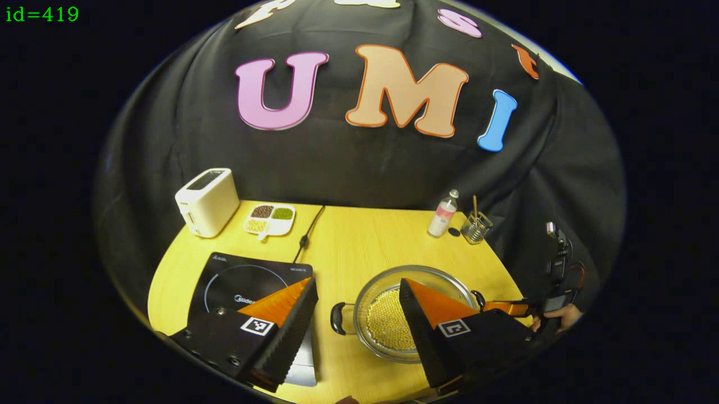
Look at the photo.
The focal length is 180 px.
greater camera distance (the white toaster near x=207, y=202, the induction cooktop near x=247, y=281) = the white toaster
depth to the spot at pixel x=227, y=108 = 36.3 centimeters
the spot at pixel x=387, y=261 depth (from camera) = 46.0 centimeters
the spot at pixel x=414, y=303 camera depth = 10.8 centimeters
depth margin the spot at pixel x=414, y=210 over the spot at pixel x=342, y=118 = 24.8 centimeters
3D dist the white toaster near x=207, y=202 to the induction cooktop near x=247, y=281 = 27.0 centimeters
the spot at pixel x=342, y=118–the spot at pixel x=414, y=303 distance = 49.3 centimeters
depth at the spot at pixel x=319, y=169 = 53.8 centimeters
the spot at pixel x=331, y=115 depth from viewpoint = 43.0 centimeters
